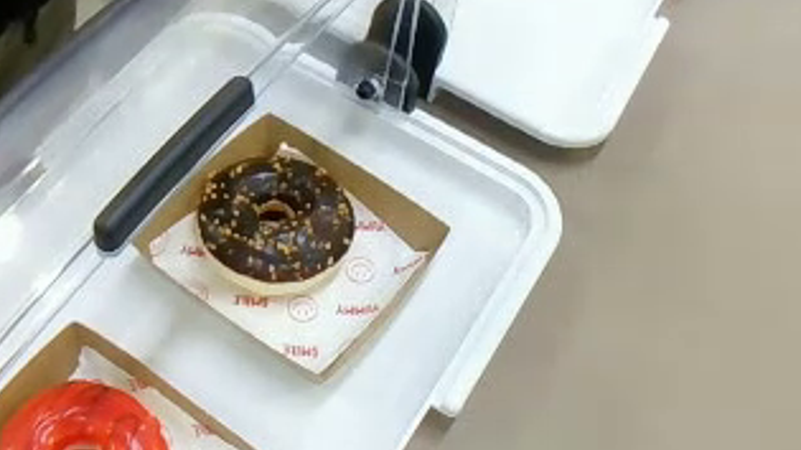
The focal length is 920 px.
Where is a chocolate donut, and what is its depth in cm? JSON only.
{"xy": [273, 217], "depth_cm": 52.8}
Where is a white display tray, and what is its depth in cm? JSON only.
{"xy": [336, 433], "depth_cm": 50.1}
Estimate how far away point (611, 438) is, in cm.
54.1
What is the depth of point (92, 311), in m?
0.504
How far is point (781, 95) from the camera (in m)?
0.729
